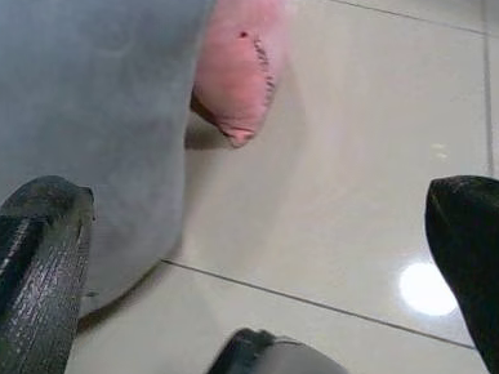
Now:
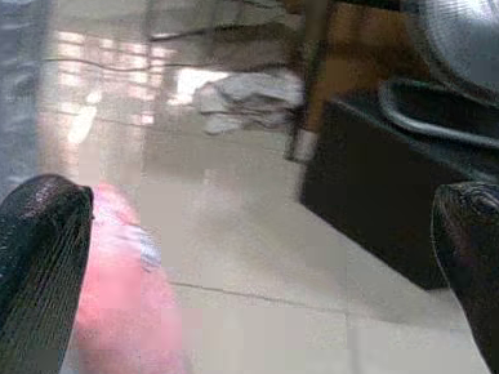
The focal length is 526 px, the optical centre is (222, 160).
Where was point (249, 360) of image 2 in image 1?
[359, 65]
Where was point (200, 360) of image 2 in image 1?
[302, 59]
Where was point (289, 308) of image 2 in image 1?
[411, 23]
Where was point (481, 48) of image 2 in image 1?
out of view
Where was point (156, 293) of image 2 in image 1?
out of view
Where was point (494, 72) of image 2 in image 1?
out of view
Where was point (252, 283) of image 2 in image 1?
out of view
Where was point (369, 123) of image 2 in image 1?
out of view
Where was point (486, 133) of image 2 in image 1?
out of view
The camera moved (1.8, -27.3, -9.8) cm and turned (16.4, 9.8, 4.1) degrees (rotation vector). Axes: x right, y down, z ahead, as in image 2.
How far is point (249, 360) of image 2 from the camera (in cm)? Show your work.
In image 1: (359, 65)
Lens distortion: small
With the camera's turn undone = (359, 65) rotated by (-16.4, -9.8, -4.1) degrees = (263, 212)
Parallax in y = 212 - 360 = -148 px
Pixels from centre = 212 - 160 = 52 px
Depth = (focal length * move down - pixels from centre * move ahead) / parallax = (526 * (-27.3) - 52 * (-9.8)) / (-148) = (-14359.8 - (-509.6)) / (-148) = -13850.2 / (-148) = 93.6 cm
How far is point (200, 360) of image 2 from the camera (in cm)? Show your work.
In image 1: (302, 59)
Lens distortion: small
With the camera's turn undone = (302, 59) rotated by (-16.4, -9.8, -4.1) degrees = (209, 209)
Parallax in y = 209 - 360 = -151 px
Pixels from centre = 209 - 160 = 49 px
Depth = (focal length * move down - pixels from centre * move ahead) / parallax = (526 * (-27.3) - 49 * (-9.8)) / (-151) = (-14359.8 - (-480.2)) / (-151) = -13879.6 / (-151) = 91.9 cm
